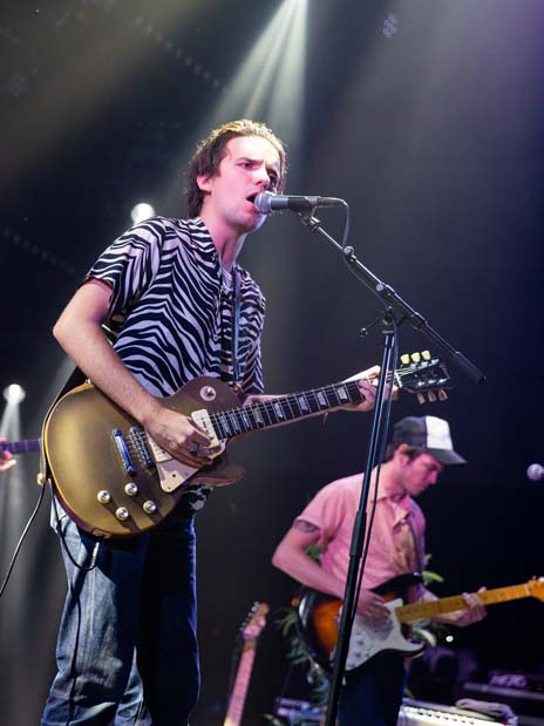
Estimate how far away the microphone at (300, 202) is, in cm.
290.4
